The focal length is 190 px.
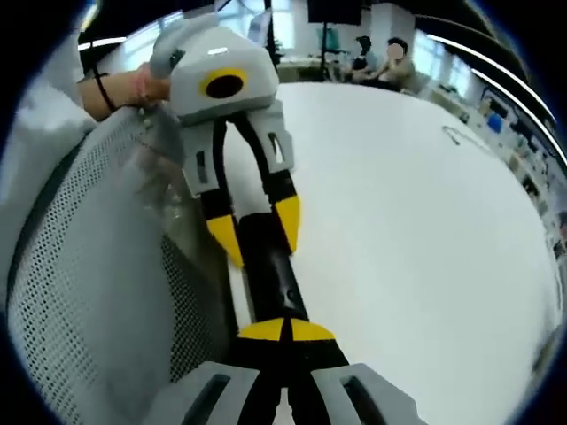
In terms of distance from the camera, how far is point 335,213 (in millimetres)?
196

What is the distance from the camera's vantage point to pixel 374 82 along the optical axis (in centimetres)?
151.6

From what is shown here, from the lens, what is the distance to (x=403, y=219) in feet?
0.62

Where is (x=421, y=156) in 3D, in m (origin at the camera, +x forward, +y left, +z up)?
(0.269, -0.262, 0.137)

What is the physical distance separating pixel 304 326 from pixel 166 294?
0.14 meters

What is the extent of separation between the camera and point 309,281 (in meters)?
0.16

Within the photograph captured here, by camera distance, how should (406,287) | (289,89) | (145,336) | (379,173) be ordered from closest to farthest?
(145,336)
(406,287)
(379,173)
(289,89)

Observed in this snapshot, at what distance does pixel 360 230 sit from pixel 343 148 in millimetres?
159

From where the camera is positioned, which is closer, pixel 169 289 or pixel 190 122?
pixel 190 122

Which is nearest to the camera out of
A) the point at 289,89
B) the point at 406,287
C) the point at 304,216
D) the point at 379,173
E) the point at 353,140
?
the point at 406,287

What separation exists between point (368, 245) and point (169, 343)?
0.674 ft

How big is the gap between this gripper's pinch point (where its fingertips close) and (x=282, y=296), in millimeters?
17

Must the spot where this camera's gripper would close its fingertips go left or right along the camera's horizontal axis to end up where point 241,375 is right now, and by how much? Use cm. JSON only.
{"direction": "left", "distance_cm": 2.6}

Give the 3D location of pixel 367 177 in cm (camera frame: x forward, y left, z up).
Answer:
(23.0, -11.2, 6.8)

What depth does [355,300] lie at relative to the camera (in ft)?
0.47

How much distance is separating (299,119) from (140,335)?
0.41 m

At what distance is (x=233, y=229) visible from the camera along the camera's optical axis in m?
0.15

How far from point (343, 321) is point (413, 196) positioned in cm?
19.1

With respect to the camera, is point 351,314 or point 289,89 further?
point 289,89

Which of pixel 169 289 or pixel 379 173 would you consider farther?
pixel 379 173

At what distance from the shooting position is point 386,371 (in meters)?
0.10

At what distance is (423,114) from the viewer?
1.450 feet

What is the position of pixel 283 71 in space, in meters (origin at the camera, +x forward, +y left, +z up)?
(1.548, 0.005, 1.749)

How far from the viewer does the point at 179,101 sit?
0.09 meters

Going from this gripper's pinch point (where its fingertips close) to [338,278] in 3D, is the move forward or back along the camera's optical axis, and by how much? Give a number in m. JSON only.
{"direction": "forward", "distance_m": 0.028}

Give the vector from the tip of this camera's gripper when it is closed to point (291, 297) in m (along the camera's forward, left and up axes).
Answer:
(0.010, 0.006, 0.001)

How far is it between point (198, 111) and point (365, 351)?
220 mm
